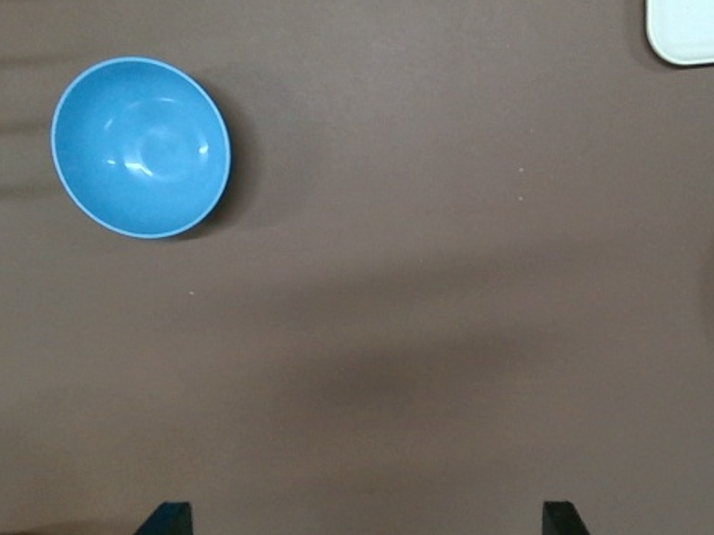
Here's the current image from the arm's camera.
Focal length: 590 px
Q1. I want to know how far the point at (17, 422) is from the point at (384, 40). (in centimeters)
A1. 48.3 centimeters

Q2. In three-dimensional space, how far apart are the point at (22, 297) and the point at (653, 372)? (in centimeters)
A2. 57.9 centimeters

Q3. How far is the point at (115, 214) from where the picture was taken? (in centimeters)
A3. 50.2 centimeters

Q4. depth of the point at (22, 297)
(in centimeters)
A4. 55.1 centimeters

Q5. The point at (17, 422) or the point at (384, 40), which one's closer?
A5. the point at (384, 40)

